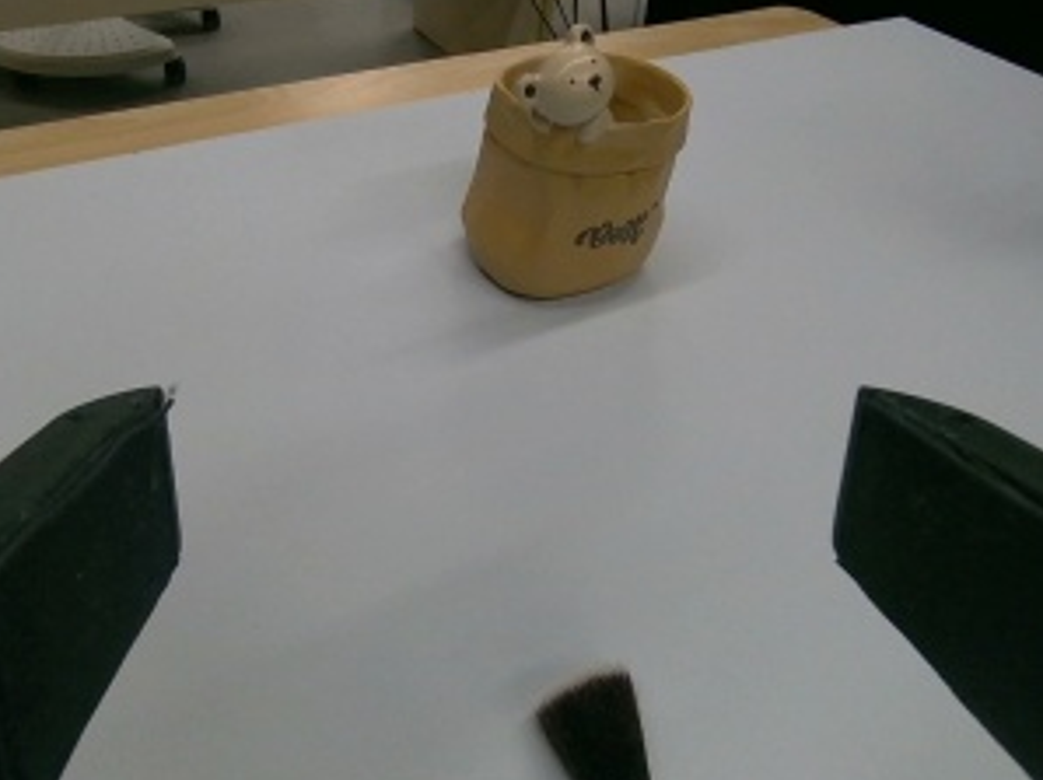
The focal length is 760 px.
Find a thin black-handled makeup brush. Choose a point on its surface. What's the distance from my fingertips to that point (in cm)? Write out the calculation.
Where the fingertips would meet: at (492, 427), depth ≈ 11.4 cm
Thin black-handled makeup brush: at (589, 715), depth ≈ 19.3 cm
Forward = object depth − fingertip depth = 19.3 − 11.4 = 7.9 cm
Right of the fingertips ≈ 3.2 cm
Down from the fingertips ≈ 7.9 cm
Distance = √(forward² + right² + down²) = √(7.9² + 3.2² + 7.9²) = 11.6 cm
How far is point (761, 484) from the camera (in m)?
0.255
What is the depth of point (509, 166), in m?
0.291
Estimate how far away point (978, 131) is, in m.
0.460
